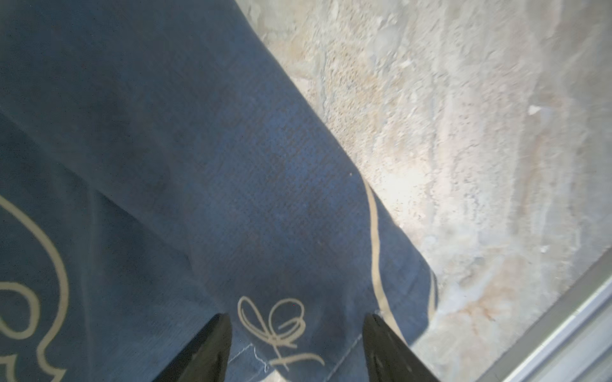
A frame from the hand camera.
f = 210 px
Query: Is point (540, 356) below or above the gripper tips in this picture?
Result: In the picture, point (540, 356) is below the gripper tips.
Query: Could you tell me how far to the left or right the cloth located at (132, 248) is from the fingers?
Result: Just about 3.9 inches left.
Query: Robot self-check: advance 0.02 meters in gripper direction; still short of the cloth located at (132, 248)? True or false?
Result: true
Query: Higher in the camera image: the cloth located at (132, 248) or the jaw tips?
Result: In the camera image, the cloth located at (132, 248) appears higher than the jaw tips.
